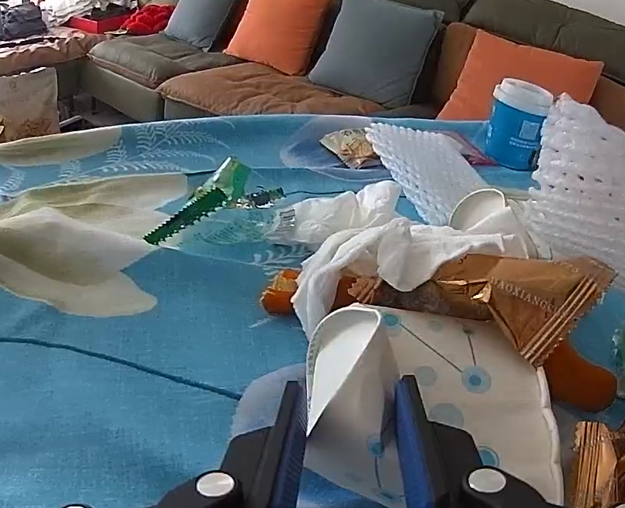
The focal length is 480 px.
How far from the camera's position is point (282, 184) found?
329 millimetres

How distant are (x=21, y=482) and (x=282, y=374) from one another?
11.8 centimetres

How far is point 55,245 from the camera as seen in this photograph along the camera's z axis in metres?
0.231

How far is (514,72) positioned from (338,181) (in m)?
1.169

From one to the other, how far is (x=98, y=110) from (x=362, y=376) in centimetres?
232.5

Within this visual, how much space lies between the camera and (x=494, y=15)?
1.418m

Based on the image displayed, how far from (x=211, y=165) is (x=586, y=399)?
11.27 inches

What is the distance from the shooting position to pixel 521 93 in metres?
0.390

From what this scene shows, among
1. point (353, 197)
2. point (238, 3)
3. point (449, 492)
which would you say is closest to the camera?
point (449, 492)

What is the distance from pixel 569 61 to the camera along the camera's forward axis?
1.149 m

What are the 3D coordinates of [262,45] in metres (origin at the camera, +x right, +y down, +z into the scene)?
(-0.209, -0.833, 1.777)

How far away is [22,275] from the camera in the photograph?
21.9 cm

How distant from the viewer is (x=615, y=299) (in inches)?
10.55

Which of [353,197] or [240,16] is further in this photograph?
[240,16]

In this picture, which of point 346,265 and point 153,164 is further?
point 153,164

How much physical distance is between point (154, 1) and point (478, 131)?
2.535 m

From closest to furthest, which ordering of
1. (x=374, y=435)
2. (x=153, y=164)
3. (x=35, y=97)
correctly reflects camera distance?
(x=374, y=435) < (x=153, y=164) < (x=35, y=97)

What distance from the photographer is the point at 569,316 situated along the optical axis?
0.148m

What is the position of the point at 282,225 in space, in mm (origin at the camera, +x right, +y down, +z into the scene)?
(-17, -16, 266)

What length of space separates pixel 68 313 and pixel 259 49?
1.801 metres

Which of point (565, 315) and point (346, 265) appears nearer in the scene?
point (565, 315)

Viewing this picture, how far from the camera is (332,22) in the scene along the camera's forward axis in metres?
1.684

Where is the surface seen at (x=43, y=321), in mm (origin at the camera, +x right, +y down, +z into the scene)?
(-130, 31, 201)
